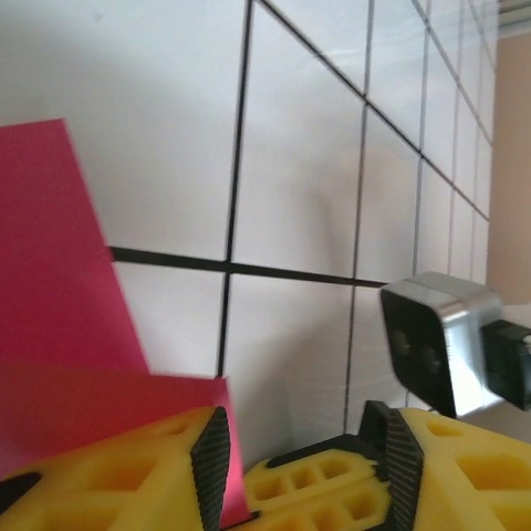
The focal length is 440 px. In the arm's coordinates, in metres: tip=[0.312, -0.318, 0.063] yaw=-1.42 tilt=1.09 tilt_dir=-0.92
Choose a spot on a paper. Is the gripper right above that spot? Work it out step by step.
Paper: pixel (28, 277)
Where the gripper would land: (140, 388)
Error right in the image: about -0.031 m
Error up in the image: about 0.032 m
Image right, in the arm's axes = (cos(yaw), sin(yaw)) = (cos(-1.42), sin(-1.42)) = (0.150, -0.989)
Image up, in the arm's axes = (-sin(yaw), cos(yaw)) = (0.989, 0.150)
Move = error right * image right + error up * image up = -0.031 * (0.150, -0.989) + 0.032 * (0.989, 0.150) = (0.027, 0.035) m
Goal = tip + move = (0.312, -0.318) + (0.027, 0.035) = (0.339, -0.283) m
Distance to move = sqrt(0.027^2 + 0.035^2) = 0.044 m
Lined up (within 0.02 m)? 0.044 >= 0.02, so no
